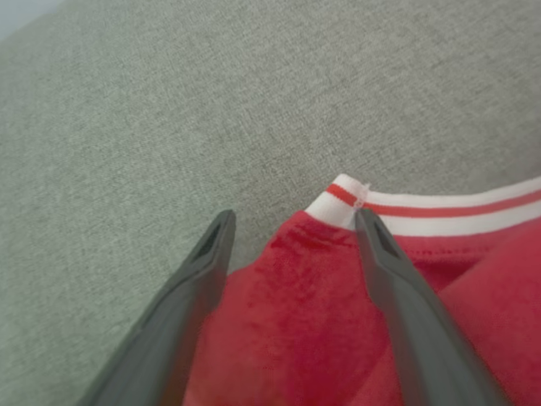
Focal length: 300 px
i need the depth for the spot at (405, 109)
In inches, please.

4.5 in

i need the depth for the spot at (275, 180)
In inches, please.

4.6 in

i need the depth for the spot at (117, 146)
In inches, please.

5.4 in

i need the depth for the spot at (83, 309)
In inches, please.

4.7 in

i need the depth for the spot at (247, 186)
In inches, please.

4.7 in

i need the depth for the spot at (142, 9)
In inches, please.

6.6 in

